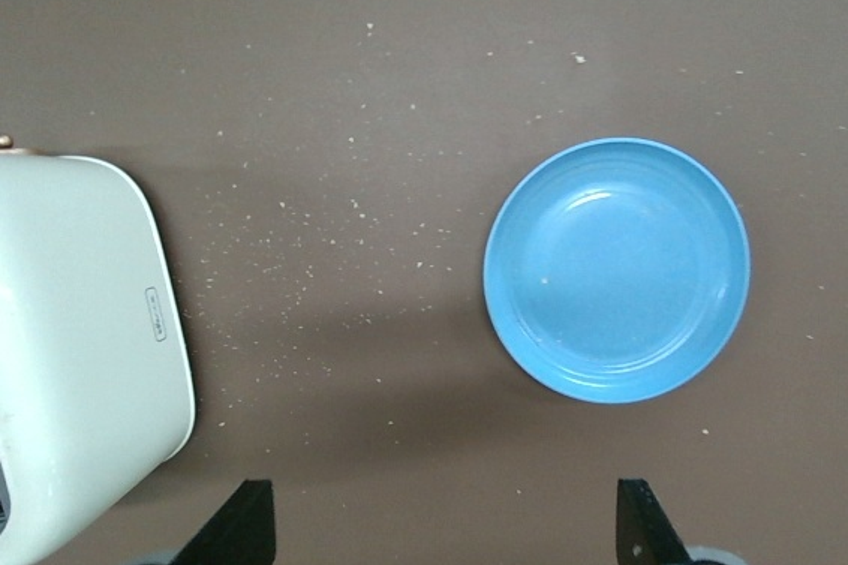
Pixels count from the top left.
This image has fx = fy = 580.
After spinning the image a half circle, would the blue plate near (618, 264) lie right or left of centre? Left
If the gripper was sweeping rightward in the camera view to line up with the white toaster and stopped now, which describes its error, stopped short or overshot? Overshot
